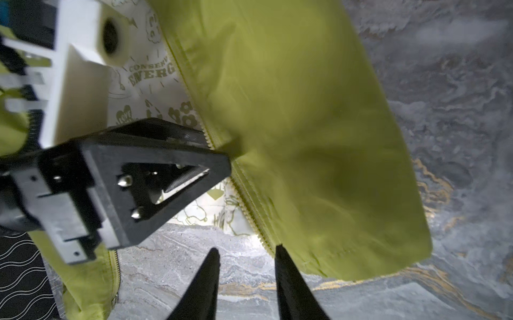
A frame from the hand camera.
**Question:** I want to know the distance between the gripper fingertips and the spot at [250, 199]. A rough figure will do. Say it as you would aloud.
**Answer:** Six centimetres.

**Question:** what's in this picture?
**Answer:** A black and white robot arm reaches in from the left over an olive-green cloth item with a patterned lining, on a grey marbled surface.

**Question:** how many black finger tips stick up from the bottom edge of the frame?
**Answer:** two

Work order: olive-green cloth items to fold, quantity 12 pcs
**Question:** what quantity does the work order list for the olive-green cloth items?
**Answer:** 12 pcs

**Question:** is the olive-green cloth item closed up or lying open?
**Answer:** lying open

